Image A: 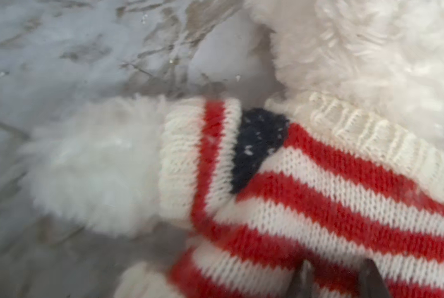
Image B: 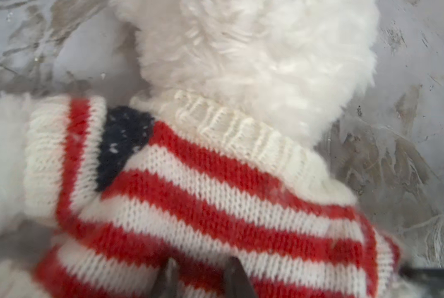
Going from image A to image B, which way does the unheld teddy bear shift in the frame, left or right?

left

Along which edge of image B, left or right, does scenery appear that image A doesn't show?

right

